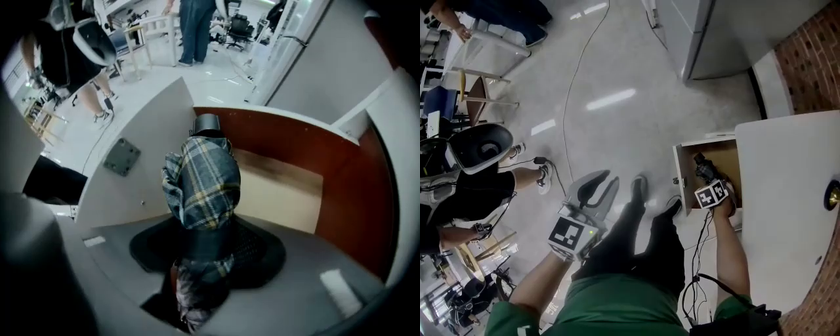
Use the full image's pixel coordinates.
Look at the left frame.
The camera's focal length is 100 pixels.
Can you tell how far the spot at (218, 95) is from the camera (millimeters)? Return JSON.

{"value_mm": 921}

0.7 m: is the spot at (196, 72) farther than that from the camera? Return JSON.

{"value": true}

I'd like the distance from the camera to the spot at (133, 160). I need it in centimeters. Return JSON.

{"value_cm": 11.6}

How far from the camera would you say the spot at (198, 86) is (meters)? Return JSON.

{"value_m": 0.952}

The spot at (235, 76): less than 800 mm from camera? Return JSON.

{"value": false}

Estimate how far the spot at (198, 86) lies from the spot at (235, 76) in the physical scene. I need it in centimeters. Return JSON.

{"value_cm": 59.5}

